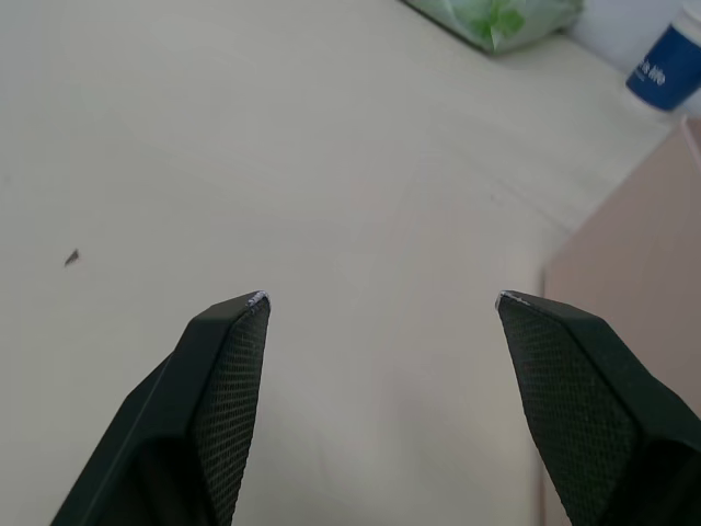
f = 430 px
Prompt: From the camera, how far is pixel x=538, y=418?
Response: 8.4 cm

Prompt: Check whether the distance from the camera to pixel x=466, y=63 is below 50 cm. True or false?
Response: True

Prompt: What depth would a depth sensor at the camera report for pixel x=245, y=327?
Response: 8.4 cm

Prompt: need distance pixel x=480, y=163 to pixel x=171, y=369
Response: 26.0 cm

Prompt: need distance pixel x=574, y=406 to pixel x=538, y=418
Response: 1.6 cm

